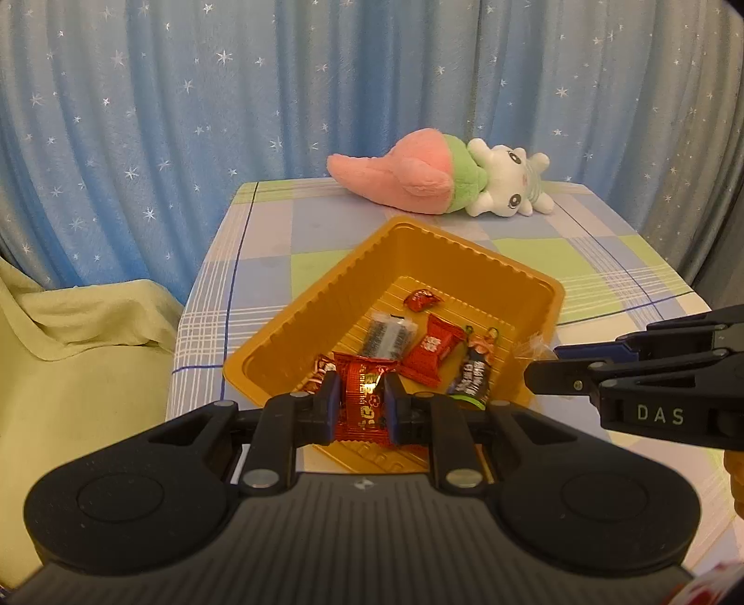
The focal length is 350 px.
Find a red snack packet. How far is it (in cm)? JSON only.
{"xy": [365, 400], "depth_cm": 14.4}
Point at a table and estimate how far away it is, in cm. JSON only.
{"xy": [279, 233], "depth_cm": 50.2}
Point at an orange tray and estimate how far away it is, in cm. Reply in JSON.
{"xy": [298, 321], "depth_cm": 29.8}
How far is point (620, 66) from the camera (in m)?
0.568
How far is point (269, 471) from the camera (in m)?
0.062
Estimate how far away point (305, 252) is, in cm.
46.5
